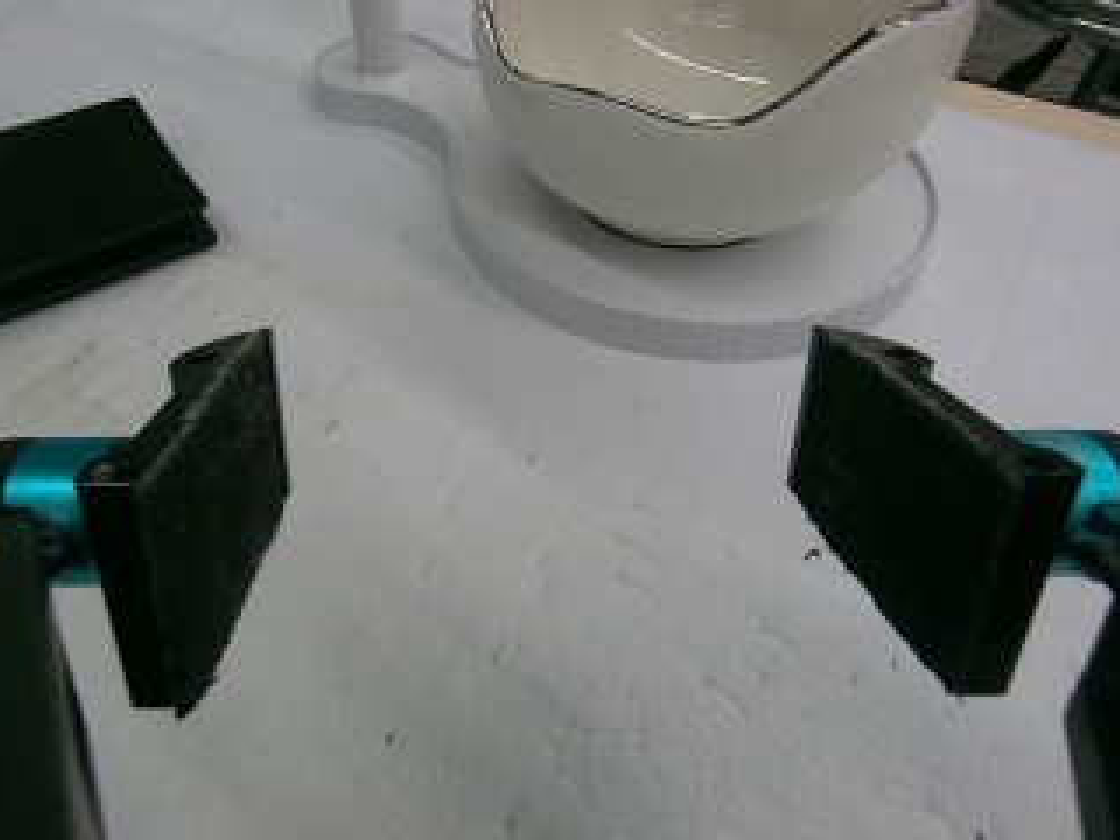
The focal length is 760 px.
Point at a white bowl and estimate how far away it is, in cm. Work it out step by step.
Location: (729, 155)
Edge pixels: (495, 122), (925, 122)
Span in the image = 925 - 495 = 430 px
Actual span ≈ 11.3 cm
Depth = focal length × actual span / span in the image = 760 × 11.3 / 430 = 20.0 cm
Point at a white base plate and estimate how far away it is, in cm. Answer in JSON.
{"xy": [719, 306], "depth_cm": 22.3}
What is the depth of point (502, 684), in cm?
16.4
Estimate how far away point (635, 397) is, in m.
0.22
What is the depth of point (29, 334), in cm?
23.9
